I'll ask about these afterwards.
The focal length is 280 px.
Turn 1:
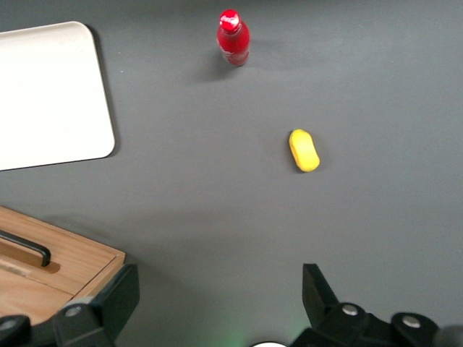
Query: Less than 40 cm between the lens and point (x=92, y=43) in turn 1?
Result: No.
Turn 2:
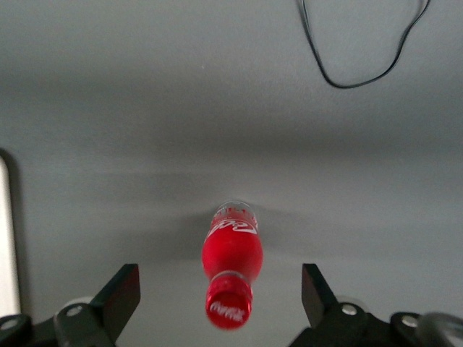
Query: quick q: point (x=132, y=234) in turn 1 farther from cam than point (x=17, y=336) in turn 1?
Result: Yes.
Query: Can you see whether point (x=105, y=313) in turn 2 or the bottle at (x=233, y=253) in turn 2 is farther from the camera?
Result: bottle at (x=233, y=253) in turn 2
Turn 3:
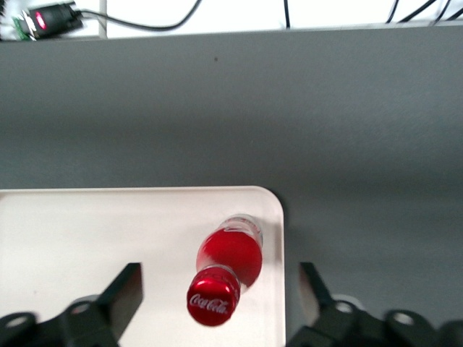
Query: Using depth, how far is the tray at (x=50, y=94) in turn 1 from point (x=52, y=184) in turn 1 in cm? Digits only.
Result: 19.1
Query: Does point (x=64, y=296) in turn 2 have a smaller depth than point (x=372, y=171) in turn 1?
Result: Yes.
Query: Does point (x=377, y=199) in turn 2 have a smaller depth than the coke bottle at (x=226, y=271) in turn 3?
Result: No.
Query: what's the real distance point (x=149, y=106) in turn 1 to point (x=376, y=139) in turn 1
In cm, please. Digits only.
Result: 46.4
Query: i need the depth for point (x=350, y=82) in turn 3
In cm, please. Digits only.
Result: 33.1
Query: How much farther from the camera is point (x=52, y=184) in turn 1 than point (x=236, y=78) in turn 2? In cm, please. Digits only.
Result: 28.4
